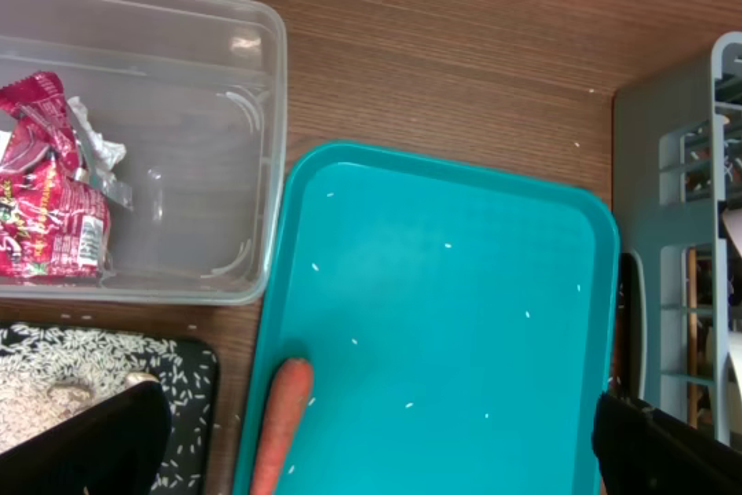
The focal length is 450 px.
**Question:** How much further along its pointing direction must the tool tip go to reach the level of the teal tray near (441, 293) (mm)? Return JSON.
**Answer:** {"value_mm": 259}

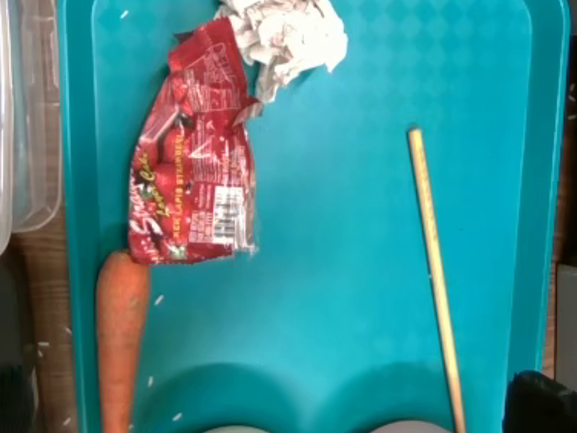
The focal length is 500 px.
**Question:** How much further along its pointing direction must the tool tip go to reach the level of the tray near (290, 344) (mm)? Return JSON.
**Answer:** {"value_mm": 184}

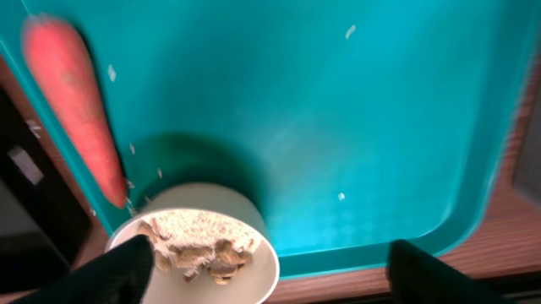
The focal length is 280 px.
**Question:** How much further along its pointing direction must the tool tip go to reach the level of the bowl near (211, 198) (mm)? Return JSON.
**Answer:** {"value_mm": 84}

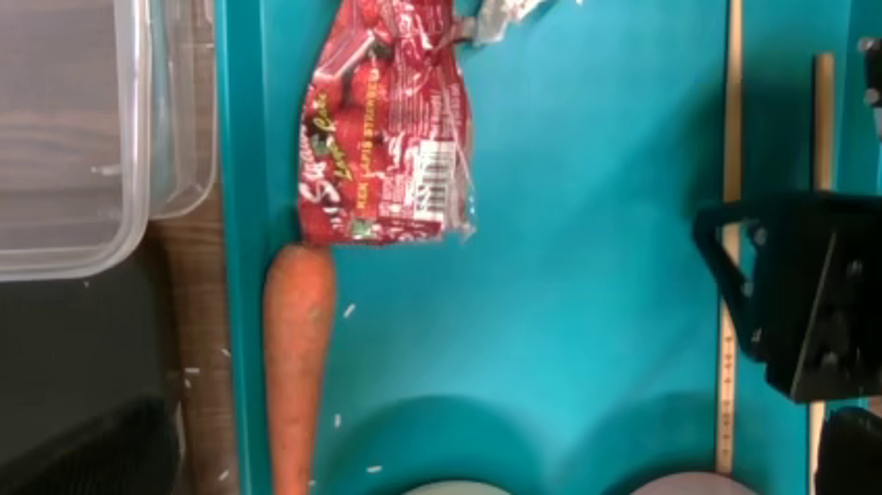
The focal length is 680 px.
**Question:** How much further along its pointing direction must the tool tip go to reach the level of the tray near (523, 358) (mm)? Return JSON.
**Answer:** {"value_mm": 186}

